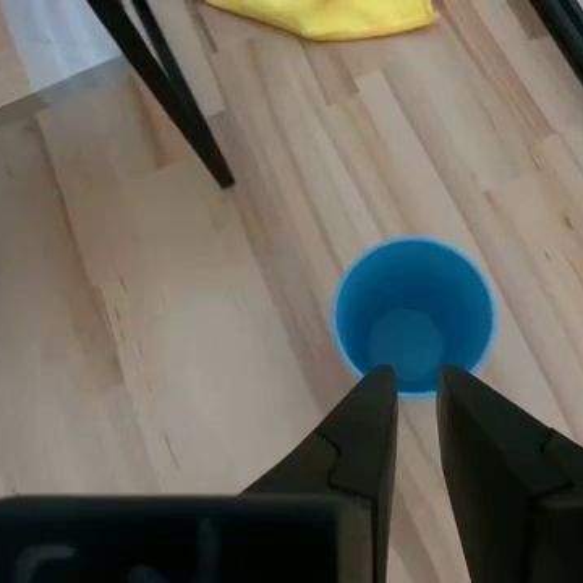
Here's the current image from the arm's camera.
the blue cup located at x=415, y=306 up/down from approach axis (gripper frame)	down by 7.6 centimetres
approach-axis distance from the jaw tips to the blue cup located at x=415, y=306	23.0 centimetres
